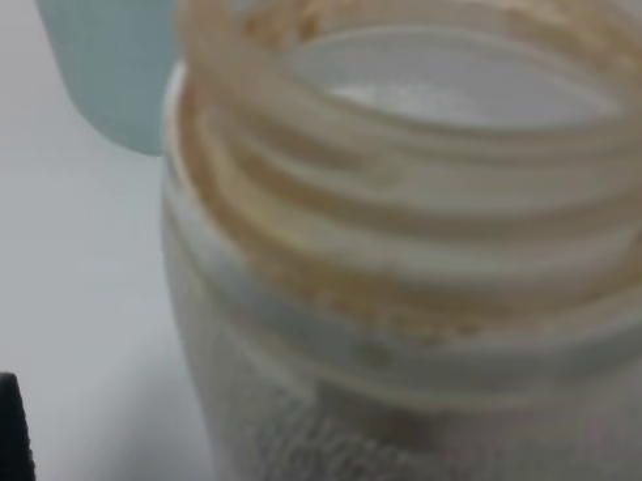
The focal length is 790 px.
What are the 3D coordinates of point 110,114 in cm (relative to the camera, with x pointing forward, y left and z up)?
(21.7, 5.7, 3.4)

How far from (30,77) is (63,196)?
0.055m

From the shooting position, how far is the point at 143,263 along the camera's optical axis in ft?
0.645

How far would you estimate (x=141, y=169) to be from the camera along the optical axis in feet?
0.721

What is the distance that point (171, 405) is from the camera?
0.556 ft

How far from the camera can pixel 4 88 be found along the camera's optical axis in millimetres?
241

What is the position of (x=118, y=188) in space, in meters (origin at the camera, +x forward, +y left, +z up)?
(0.214, 0.054, 0.014)

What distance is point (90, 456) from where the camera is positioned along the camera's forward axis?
161mm

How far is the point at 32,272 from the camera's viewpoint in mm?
193

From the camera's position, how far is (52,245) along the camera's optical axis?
0.199m

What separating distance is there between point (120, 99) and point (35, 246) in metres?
0.044

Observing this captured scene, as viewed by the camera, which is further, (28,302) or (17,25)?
(17,25)

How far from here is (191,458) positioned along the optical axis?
161mm

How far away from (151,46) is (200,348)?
0.251 feet

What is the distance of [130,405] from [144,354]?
0.043ft

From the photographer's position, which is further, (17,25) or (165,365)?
(17,25)

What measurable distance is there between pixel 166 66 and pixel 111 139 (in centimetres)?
3.1

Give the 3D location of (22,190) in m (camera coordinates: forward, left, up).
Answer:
(0.212, 0.079, 0.013)

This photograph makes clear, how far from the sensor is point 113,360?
0.580 feet
